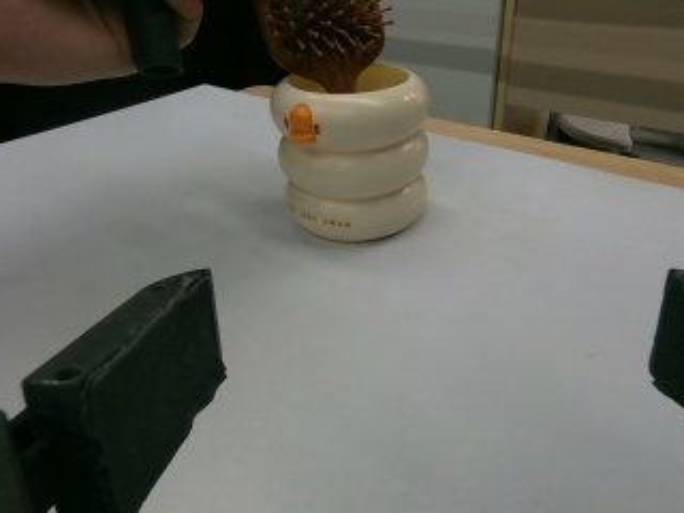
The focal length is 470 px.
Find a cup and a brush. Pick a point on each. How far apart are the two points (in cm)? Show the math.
Cup: at (351, 172), depth ≈ 28.4 cm
Brush: at (325, 37), depth ≈ 28.6 cm
Gap in the image plane ≈ 8.5 cm
Depth gap = 28.6 - 28.4 = 0.2 cm
Straight-line distance = √(gap in the image plane² + depth gap²) = √(8.5² + 0.2²) = 8.5 cm
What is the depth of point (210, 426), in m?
0.202
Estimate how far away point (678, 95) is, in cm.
122.0
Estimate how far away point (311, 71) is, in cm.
29.4
